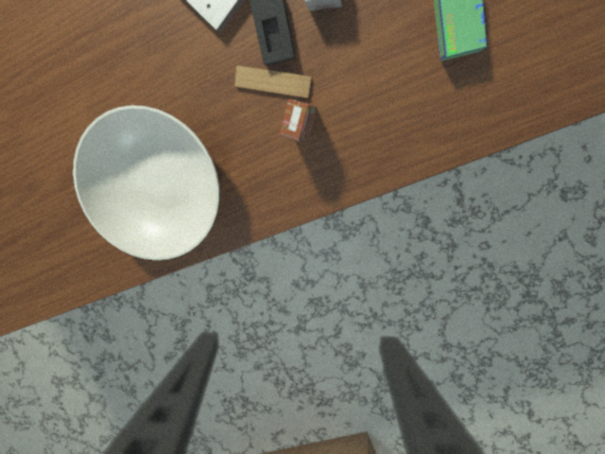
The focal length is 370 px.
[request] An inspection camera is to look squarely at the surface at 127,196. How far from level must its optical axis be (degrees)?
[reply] 61
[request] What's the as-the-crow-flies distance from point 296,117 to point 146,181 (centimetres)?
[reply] 25.3
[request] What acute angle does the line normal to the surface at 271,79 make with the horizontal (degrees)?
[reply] 90
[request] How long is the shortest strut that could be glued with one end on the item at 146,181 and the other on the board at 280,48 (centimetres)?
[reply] 11.6
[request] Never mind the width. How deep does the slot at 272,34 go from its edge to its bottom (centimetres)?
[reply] 1.3
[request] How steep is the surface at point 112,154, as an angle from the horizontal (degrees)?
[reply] 39
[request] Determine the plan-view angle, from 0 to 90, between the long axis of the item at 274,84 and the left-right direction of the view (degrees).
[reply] 9
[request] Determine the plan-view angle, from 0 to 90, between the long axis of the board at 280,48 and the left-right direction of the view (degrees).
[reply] 78
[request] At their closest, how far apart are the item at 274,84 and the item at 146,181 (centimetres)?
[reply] 7.8
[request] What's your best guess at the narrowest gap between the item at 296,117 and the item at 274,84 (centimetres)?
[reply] 0.6
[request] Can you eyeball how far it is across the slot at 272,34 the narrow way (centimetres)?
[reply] 1.9
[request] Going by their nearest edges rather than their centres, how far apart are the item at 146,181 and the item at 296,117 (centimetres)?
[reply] 9.4
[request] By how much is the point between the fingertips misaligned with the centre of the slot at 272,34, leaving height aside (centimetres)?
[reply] 17.6
